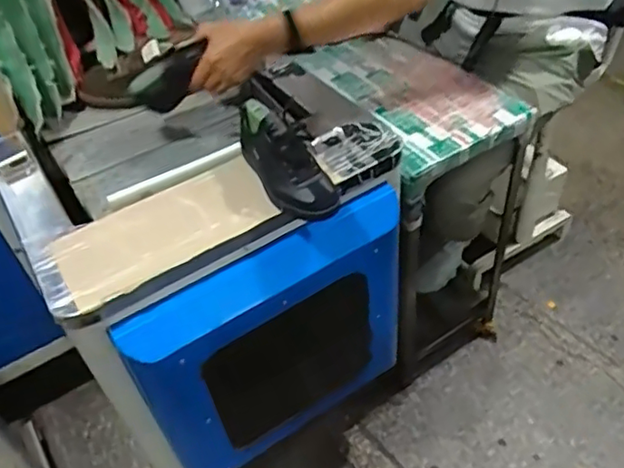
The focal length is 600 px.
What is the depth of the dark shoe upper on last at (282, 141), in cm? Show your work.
Opposite edges: (243, 84), (329, 216)
Physical size ≈ 23.6 cm
Size in pixels = √((329 − 243)² + (216 − 84)²) = 158 px
Depth = focal length × physical size / size in pixels = 600 × 23.6 / 158 = 89.6 cm
